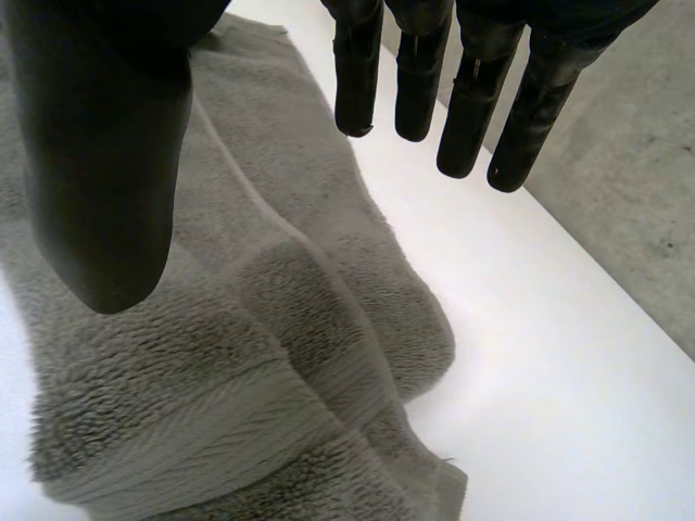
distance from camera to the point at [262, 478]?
I'd say 13.9 cm.
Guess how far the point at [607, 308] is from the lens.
It's 49.9 cm away.
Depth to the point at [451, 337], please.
Looks like 27.6 cm.
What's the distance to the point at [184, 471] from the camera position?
Somewhere near 12.9 cm.
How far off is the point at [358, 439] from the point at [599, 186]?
It's about 57.4 cm.
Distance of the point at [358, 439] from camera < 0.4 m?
yes
